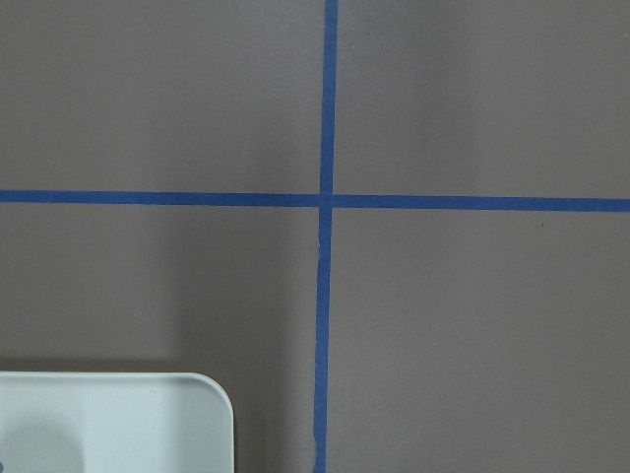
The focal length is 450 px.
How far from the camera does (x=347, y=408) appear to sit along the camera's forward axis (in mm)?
351

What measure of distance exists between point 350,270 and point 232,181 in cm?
11.5

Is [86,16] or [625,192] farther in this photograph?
[86,16]

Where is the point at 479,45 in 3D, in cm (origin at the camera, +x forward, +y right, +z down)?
(34.7, 12.6, -14.5)

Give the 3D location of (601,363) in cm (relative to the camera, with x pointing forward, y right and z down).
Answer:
(34.2, 21.7, 9.7)

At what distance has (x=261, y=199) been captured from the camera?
13.97 inches

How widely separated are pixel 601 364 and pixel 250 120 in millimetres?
327

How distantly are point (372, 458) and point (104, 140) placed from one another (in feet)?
1.070

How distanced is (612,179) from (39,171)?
447mm

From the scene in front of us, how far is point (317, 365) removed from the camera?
1.155 ft

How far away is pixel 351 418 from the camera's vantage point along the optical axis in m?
0.351

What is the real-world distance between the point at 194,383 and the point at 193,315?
52 mm

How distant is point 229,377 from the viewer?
1.165ft

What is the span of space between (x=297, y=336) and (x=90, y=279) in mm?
172

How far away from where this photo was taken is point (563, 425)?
343mm

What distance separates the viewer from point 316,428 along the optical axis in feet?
1.154

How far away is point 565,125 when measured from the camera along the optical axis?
344 mm

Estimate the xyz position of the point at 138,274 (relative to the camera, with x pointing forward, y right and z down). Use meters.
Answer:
(0.360, -0.140, 0.031)

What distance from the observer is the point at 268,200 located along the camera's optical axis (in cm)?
35.5
